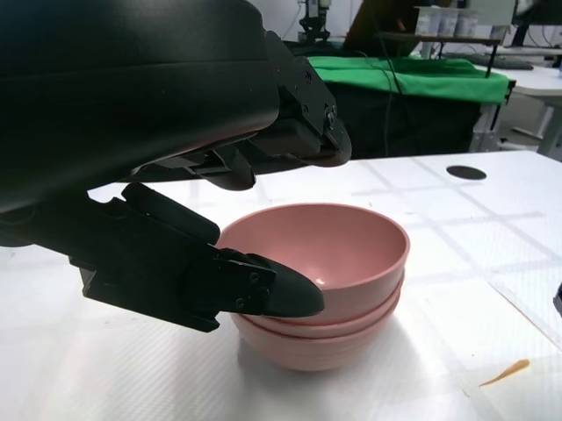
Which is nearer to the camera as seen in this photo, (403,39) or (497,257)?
(497,257)

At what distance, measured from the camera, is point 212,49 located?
0.249 ft

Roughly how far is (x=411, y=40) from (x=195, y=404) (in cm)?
97.0

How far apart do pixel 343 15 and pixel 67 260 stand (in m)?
1.725

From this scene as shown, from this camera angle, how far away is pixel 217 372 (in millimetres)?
246

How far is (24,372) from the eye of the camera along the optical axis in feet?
0.790

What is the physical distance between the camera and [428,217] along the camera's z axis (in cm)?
45.4

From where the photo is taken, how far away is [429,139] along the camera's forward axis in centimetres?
94.1

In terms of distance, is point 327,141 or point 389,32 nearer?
point 327,141

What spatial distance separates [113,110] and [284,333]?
0.168m

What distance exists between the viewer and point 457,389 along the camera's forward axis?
23.8cm

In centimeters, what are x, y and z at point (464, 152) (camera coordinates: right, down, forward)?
(51.0, -16.7, 98.9)

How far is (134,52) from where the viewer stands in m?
0.064

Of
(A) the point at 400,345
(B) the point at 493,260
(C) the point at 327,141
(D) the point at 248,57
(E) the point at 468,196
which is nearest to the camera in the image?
(D) the point at 248,57

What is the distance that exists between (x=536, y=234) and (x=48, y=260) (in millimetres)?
550

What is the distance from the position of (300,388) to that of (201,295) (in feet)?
0.545

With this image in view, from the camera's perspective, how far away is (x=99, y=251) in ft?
0.284

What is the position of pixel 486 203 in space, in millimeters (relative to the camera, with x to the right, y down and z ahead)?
(285, -9, 492)

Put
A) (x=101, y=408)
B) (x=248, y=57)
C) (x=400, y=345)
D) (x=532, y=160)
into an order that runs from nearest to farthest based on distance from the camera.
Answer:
1. (x=248, y=57)
2. (x=101, y=408)
3. (x=400, y=345)
4. (x=532, y=160)

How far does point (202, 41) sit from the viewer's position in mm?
74

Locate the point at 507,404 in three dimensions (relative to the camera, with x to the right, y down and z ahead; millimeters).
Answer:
(148, 129, 229)

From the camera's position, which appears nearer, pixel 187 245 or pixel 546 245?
pixel 187 245

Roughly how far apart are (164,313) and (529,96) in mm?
1274
